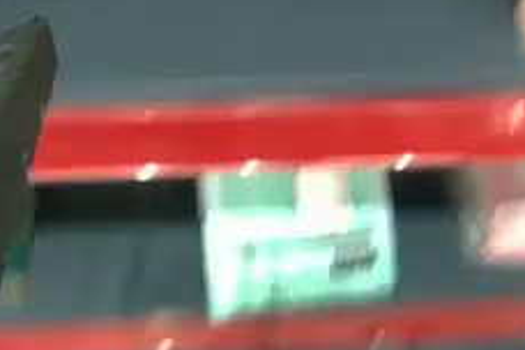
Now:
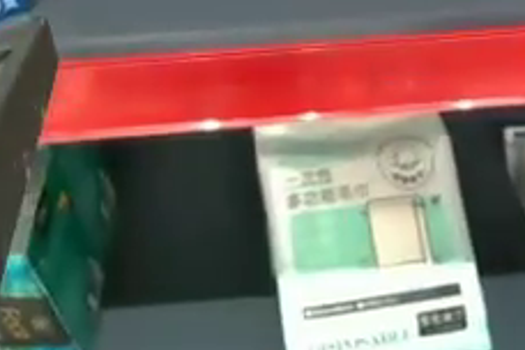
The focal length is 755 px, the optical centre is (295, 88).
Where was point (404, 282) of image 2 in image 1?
[321, 224]
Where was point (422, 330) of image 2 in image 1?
[335, 268]
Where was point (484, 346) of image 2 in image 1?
[389, 286]
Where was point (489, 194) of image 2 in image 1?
hidden
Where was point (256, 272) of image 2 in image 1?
[185, 203]
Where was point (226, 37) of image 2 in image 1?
[163, 99]
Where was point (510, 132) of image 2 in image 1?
hidden
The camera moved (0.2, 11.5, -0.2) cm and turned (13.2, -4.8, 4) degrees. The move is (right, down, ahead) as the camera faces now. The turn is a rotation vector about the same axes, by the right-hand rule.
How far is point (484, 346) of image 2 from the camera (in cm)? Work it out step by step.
In image 1: (389, 286)
Lens distortion: small
With the camera's turn undone = (389, 286) rotated by (-13.2, 4.8, -4) degrees = (488, 482)
Disparity in y = 482 − 346 = 136 px
Pixels from centre = 482 − 88 = 394 px
Depth = (focal length × move down − pixels from centre × move ahead) / disparity = (755 × 11.5 − 394 × (-0.2)) / 136 = (8682.5 − (-78.8)) / 136 = 8761.3 / 136 = 64.4 cm
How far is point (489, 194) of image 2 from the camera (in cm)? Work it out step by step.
In image 1: hidden, so can't triangulate
Estimated depth ≈ 77.1 cm
